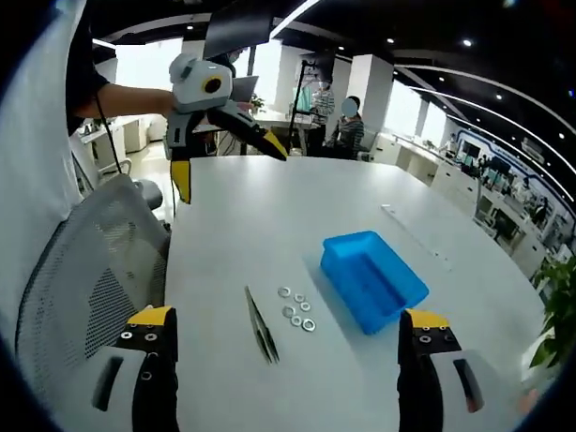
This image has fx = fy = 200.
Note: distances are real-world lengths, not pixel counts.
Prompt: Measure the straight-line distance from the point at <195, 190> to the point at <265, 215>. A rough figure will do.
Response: 219 mm

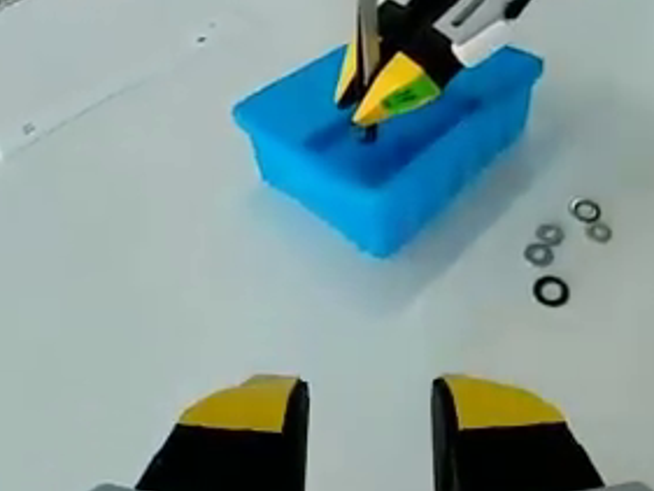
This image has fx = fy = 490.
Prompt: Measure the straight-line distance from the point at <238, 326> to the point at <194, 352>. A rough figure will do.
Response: 26 mm

